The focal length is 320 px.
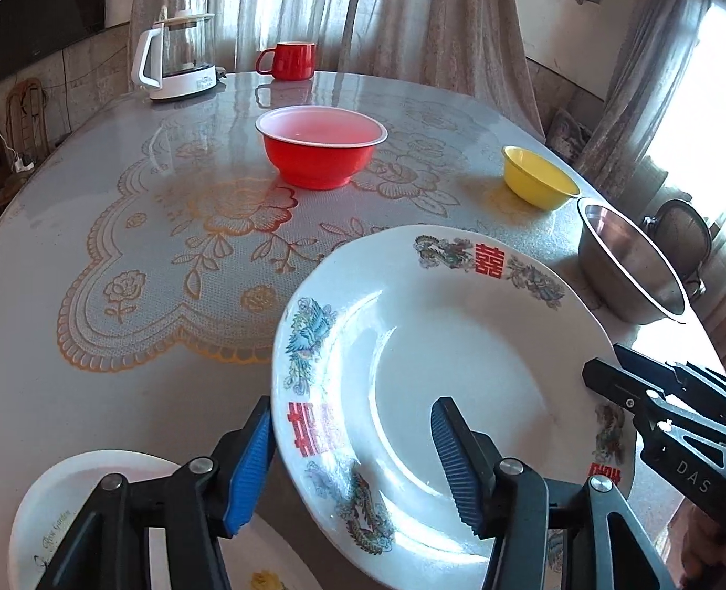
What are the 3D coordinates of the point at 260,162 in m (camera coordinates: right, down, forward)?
(-0.101, -0.133, 0.293)

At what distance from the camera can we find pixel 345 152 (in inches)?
9.03

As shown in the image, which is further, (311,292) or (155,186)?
(155,186)

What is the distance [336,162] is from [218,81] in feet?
1.741

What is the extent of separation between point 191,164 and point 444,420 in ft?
1.058

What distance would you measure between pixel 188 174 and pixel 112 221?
90mm

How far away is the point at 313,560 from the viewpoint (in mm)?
100

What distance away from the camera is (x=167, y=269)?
0.614ft

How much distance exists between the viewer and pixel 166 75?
38.2 centimetres

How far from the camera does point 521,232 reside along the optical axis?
29.8 centimetres

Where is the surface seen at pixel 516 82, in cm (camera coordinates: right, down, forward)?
(94.6, -133.5, 151.2)

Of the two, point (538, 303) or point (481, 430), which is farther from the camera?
point (538, 303)

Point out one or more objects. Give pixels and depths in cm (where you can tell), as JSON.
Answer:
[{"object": "red mug", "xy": [290, 60], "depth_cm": 51.4}, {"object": "dragon plate", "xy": [464, 360], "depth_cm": 17.1}, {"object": "yellow bowl", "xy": [538, 177]}, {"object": "kettle", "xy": [178, 56]}, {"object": "small rose plate", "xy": [46, 504]}, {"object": "red bowl", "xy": [321, 146], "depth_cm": 21.9}]

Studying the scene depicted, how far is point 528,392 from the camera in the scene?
6.41 inches

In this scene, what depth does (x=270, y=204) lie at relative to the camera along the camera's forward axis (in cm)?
24.7

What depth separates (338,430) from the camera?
0.395ft

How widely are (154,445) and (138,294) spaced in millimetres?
100

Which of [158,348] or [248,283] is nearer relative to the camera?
[158,348]
